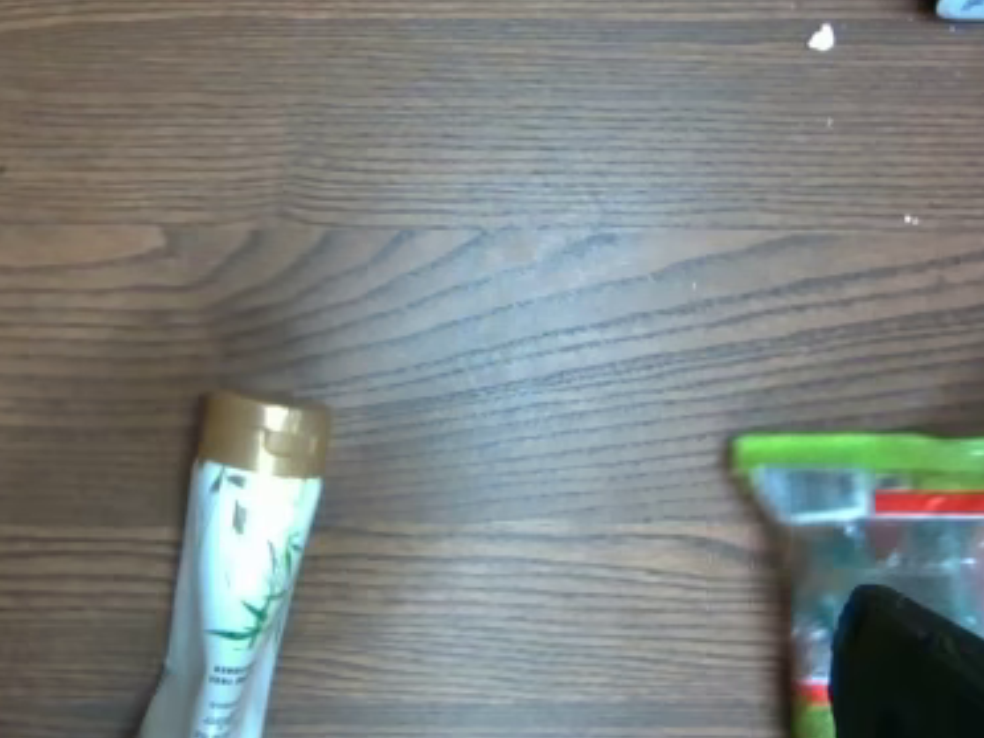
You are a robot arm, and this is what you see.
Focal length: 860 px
> Would the gold cap go between two walls 0.05 metres apart?
yep
